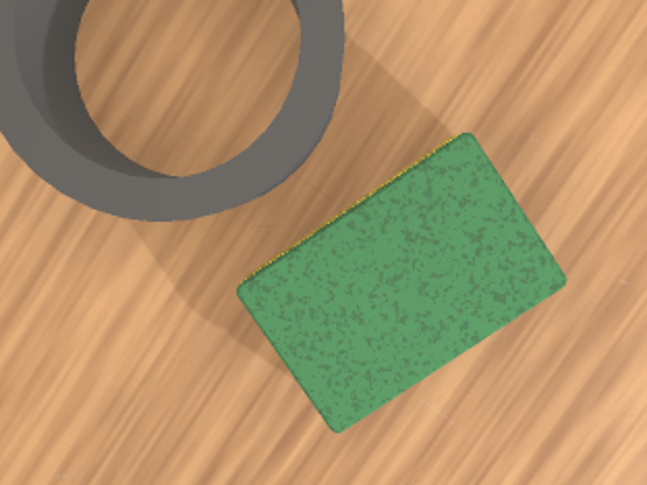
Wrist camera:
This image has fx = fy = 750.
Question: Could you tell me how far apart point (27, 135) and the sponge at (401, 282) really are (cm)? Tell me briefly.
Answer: The distance of point (27, 135) from the sponge at (401, 282) is about 11.3 cm.

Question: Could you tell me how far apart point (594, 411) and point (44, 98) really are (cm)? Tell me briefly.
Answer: The distance of point (594, 411) from point (44, 98) is about 20.2 cm.

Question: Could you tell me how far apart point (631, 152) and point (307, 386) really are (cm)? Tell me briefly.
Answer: The distance of point (631, 152) from point (307, 386) is about 13.0 cm.

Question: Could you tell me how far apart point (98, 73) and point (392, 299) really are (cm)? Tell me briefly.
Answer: The distance of point (98, 73) from point (392, 299) is about 12.1 cm.

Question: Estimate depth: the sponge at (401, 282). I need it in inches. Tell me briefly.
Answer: The sponge at (401, 282) appears at a camera distance of 8.9 in.

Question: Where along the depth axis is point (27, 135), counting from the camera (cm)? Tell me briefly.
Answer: Point (27, 135) sits 20.1 cm from the camera.

